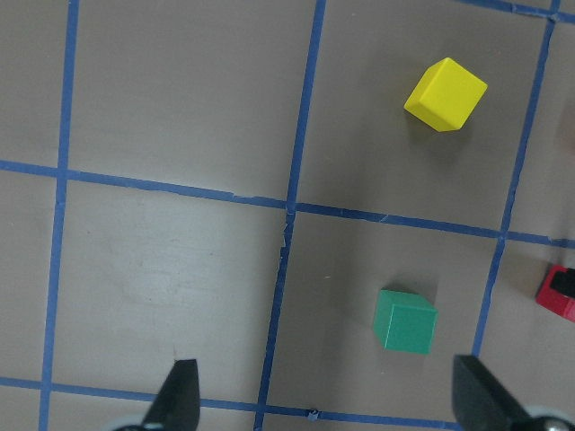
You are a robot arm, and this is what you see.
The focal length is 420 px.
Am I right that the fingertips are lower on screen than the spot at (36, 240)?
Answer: Yes.
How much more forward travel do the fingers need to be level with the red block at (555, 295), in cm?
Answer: Roughly 29.2cm.
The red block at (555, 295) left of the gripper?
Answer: No.
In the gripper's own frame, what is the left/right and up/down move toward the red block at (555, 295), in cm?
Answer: 27.6cm right, then 6.2cm down.
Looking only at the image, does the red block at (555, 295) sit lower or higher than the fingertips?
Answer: Higher.
